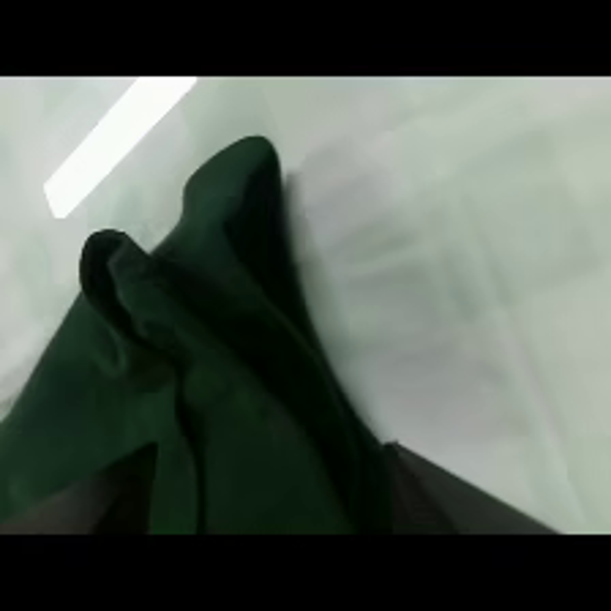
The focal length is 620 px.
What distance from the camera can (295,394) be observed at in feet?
0.751

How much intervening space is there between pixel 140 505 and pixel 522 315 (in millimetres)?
121

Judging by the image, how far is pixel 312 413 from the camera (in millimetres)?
227

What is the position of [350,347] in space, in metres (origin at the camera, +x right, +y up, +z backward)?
(0.030, -0.003, -0.218)

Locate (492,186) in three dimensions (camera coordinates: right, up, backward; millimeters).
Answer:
(64, 43, -178)

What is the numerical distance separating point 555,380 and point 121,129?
0.203m

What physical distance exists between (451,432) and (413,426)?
1.3 cm

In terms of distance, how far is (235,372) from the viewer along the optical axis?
0.236 m

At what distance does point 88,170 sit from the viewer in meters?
0.294

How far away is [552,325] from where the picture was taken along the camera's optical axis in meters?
0.174

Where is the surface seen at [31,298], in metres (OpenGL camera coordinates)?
(-0.129, 0.023, -0.346)

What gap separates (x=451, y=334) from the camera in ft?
0.636

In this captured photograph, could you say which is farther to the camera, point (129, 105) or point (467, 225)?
point (129, 105)

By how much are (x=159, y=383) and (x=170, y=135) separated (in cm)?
10.2

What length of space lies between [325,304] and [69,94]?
16.8 centimetres

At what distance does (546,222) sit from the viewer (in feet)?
0.559

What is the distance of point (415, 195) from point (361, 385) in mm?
67

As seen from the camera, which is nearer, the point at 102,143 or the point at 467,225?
the point at 467,225

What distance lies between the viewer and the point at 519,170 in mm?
173

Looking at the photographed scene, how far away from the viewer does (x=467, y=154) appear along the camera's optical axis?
0.593ft

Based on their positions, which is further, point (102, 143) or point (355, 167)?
point (102, 143)
